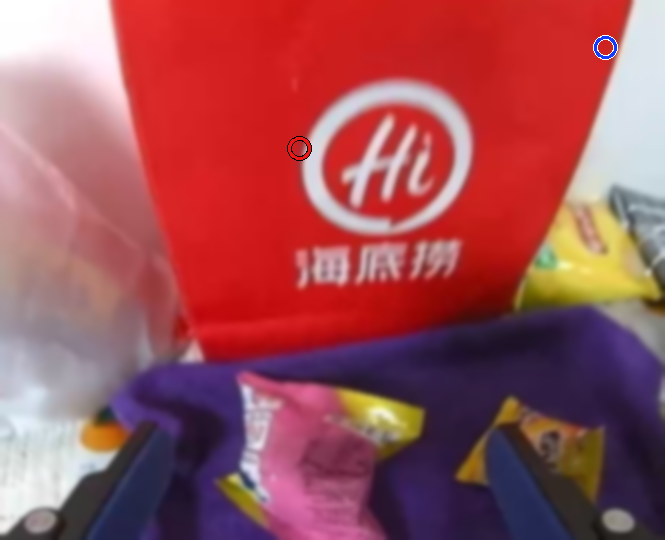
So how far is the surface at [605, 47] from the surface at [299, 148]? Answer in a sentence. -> The vector from the surface at [605, 47] to the surface at [299, 148] has a length of 0.159 m.
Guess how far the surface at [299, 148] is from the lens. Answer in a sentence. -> The camera sees the surface at [299, 148] at a depth of 0.197 m.
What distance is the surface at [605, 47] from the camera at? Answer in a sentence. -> The surface at [605, 47] is at a depth of 0.174 m.
